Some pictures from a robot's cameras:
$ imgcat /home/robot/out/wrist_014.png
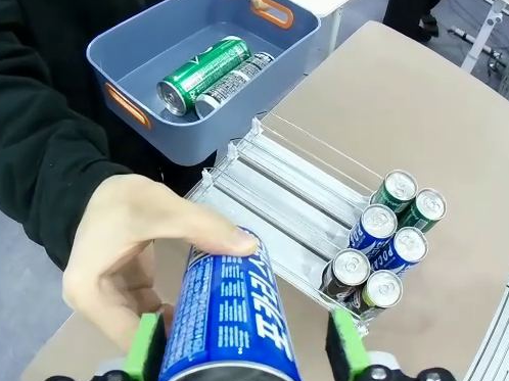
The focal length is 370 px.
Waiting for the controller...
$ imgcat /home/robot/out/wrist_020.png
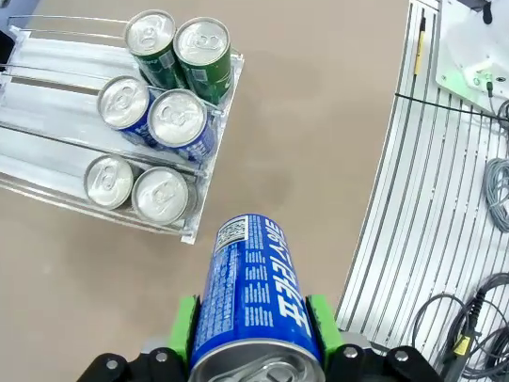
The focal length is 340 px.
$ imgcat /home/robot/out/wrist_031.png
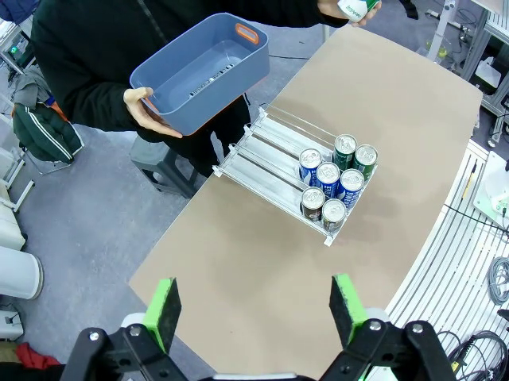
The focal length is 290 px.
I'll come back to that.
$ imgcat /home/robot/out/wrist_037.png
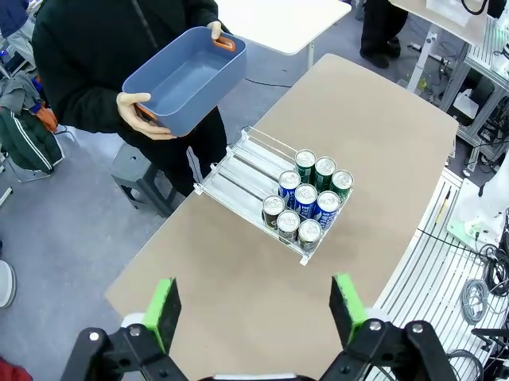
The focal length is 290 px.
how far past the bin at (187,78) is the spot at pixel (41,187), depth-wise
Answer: 130.2 centimeters
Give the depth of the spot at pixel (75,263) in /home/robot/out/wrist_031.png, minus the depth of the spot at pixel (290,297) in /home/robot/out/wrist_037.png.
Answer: 112.4 centimeters
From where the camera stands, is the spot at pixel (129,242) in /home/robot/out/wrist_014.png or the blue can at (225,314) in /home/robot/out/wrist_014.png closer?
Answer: the blue can at (225,314) in /home/robot/out/wrist_014.png
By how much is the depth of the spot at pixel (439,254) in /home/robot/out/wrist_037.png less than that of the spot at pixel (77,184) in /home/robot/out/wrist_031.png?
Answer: 124.9 centimeters
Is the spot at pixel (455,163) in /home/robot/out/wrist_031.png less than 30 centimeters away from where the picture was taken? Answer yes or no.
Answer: no
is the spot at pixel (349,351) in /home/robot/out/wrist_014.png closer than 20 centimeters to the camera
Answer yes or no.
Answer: yes
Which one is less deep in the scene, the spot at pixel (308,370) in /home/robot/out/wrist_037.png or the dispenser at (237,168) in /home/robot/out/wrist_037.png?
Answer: the spot at pixel (308,370) in /home/robot/out/wrist_037.png
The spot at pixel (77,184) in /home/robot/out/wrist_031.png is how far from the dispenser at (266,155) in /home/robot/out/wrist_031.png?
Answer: 195.0 centimeters
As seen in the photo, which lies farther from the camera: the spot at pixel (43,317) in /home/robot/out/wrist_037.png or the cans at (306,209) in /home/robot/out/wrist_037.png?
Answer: the spot at pixel (43,317) in /home/robot/out/wrist_037.png
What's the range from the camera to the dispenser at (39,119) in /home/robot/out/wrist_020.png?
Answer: 41.6 centimeters
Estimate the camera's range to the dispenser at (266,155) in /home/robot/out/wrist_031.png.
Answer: 80.3 centimeters
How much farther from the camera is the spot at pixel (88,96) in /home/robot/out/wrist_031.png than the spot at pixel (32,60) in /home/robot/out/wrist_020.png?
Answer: 18.0 centimeters
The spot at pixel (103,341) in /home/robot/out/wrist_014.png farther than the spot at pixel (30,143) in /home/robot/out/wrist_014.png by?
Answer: 27.7 centimeters
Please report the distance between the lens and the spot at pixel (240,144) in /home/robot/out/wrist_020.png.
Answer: 43.3 centimeters
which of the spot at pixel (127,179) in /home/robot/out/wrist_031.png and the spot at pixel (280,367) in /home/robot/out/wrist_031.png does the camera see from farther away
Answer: the spot at pixel (127,179) in /home/robot/out/wrist_031.png
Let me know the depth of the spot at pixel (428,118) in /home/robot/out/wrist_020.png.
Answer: 58.5 centimeters
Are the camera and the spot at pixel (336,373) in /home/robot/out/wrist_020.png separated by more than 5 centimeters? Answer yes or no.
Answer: yes
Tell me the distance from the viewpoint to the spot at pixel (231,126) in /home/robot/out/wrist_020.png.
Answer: 43.3 centimeters
